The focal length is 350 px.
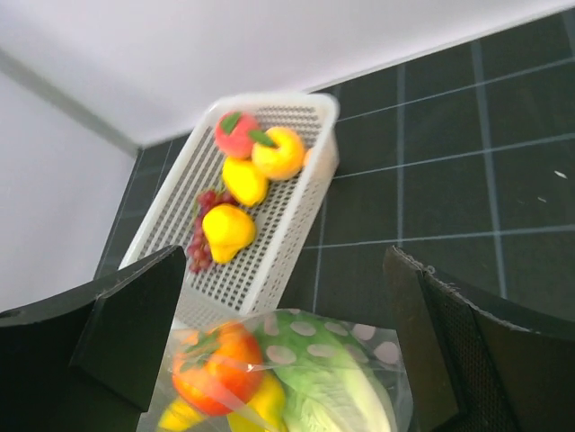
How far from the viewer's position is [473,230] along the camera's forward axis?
1.278ft

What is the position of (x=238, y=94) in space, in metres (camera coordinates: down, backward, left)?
(-0.241, -0.698, 0.100)

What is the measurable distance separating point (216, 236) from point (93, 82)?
492 millimetres

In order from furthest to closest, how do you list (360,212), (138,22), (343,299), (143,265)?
(138,22), (360,212), (343,299), (143,265)

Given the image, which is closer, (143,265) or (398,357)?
(143,265)

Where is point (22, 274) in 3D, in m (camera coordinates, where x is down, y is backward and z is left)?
(0.114, -0.678, 0.520)

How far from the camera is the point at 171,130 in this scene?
2.696ft

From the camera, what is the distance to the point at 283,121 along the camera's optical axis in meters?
0.525

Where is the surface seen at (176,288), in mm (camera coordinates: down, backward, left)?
(28, -136, 43)

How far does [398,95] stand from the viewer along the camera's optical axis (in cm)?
52.6

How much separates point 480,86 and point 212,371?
467 millimetres

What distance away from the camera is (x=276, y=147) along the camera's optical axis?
489mm

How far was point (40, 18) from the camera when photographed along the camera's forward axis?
23.68 inches

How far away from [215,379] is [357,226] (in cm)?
26.6

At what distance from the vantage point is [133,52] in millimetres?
640

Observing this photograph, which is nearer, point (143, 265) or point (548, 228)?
point (143, 265)

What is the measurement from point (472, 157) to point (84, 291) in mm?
443

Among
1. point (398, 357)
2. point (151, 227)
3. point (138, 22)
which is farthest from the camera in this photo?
point (138, 22)

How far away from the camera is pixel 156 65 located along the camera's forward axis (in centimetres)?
65.9

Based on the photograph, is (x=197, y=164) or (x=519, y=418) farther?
(x=197, y=164)

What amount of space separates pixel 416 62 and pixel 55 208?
0.756 meters

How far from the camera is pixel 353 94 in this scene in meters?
0.575

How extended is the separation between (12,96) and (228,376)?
0.750 m
